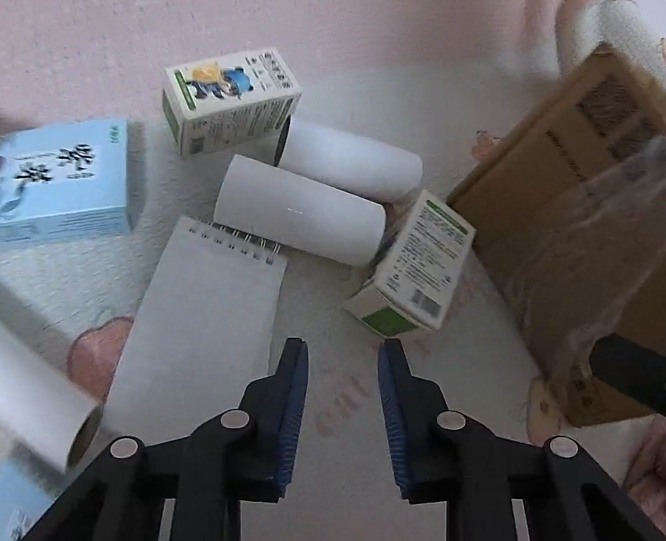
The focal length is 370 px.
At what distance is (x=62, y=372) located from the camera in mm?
155

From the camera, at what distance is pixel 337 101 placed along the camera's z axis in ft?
0.984

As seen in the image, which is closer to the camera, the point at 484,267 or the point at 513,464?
the point at 513,464

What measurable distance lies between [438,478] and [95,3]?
0.319 m

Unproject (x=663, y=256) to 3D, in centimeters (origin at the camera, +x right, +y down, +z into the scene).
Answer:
(19.4, -0.6, 15.5)

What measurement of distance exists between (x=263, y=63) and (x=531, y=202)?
0.681 ft

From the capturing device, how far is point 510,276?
0.872 ft

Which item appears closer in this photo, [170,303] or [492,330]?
[170,303]

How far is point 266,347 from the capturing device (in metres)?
0.204

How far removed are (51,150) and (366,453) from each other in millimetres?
250

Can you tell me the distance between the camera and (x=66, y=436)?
124mm

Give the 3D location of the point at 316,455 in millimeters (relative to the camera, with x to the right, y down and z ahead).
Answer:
(-11, 105, 193)

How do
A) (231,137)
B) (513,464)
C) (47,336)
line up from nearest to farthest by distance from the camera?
1. (513,464)
2. (47,336)
3. (231,137)

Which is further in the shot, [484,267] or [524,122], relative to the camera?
[484,267]

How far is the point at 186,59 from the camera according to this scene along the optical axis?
24.2cm

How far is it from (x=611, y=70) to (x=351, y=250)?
19.2 cm

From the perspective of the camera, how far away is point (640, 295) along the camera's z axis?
17.6 centimetres

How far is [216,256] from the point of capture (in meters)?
0.205

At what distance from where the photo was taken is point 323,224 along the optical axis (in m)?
0.210

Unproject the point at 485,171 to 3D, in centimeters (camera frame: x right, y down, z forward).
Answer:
(11.1, -7.1, 24.9)

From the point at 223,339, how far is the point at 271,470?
0.427ft

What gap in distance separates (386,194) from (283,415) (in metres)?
0.200

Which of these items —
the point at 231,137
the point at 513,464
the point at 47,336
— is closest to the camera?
the point at 513,464
